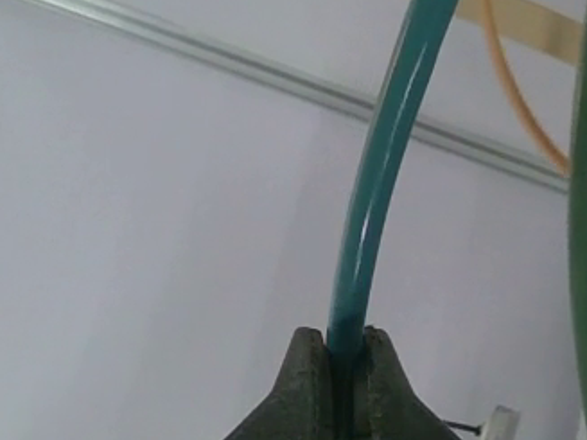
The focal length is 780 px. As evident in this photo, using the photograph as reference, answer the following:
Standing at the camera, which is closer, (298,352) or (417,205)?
(298,352)

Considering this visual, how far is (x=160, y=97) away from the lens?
1077mm

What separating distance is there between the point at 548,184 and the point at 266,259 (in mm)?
444

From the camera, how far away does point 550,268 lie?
1126mm

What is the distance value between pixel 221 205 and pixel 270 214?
6.6 cm

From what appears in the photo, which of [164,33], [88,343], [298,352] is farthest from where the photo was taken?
[164,33]

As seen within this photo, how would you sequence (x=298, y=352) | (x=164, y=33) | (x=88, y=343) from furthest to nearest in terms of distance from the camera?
(x=164, y=33), (x=88, y=343), (x=298, y=352)

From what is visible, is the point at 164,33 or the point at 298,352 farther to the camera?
the point at 164,33

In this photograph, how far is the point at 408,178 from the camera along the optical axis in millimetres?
1115

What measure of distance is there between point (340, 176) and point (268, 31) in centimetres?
22.3

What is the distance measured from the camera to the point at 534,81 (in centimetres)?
93.3

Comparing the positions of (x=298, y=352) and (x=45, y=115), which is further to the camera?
(x=45, y=115)

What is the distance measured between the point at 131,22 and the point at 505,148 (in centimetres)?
55.3

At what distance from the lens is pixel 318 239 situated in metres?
1.072

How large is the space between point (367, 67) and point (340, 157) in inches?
5.45

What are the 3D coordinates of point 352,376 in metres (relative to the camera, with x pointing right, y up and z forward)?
(0.009, -0.024, 0.117)

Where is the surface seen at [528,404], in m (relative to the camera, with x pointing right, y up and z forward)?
(0.337, -0.265, 1.076)

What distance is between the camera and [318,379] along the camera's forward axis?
0.114m

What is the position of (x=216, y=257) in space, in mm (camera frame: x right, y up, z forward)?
(-101, -51, 1044)

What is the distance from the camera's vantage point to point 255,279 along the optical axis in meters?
1.047

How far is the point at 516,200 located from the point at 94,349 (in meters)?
0.632

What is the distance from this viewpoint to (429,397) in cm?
105.4

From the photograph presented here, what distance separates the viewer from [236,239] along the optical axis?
1.054 m
